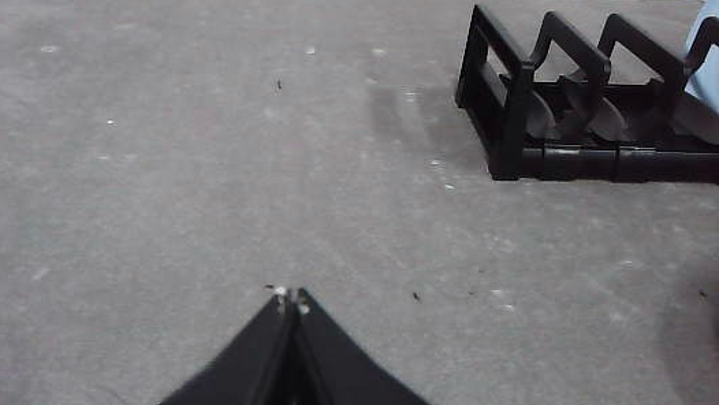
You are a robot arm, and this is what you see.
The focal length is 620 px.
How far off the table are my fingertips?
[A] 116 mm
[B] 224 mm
A
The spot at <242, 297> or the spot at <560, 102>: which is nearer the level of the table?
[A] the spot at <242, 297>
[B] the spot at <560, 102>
A
